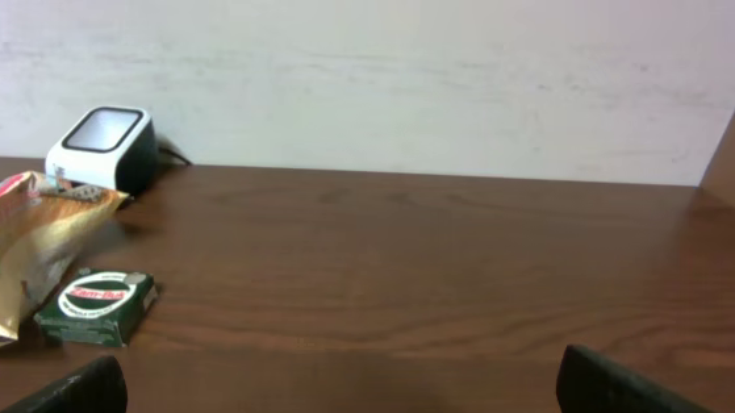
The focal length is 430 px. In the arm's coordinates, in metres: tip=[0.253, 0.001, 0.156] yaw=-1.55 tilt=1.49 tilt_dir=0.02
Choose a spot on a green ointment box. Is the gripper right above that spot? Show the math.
Green ointment box: at (94, 313)
Where the gripper would land: below the image
Error right in the image ≈ -0.171 m
Error up in the image ≈ 0.179 m
Image right, in the arm's axes = (cos(yaw), sin(yaw)) = (cos(-1.55), sin(-1.55)) = (0.021, -1.000)
Image up, in the arm's axes = (-sin(yaw), cos(yaw)) = (1.000, 0.021)
Move = error right × image right + error up × image up = -0.171 × (0.021, -1.000) + 0.179 × (1.000, 0.021) = (0.175, 0.175) m
Target = tip + move = (0.253, 0.001) + (0.175, 0.175) = (0.428, 0.176) m
Distance to move = √(0.175² + 0.175²) = 0.247 m
Lined up (within 0.02 m)? 0.247 ≥ 0.02, so no
